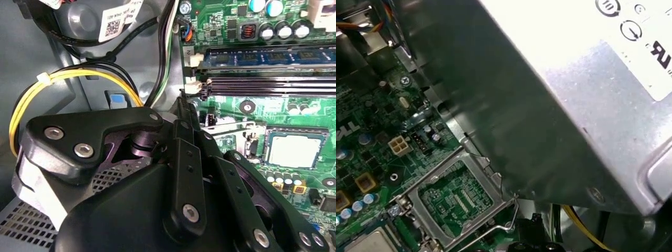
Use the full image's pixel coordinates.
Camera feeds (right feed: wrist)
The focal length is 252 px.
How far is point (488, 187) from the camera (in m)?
0.183
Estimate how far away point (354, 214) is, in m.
0.160
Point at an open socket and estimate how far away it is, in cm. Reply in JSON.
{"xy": [454, 200], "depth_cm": 17.7}
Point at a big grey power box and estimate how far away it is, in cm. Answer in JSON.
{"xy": [580, 95], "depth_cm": 5.3}
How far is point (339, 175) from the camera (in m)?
0.166
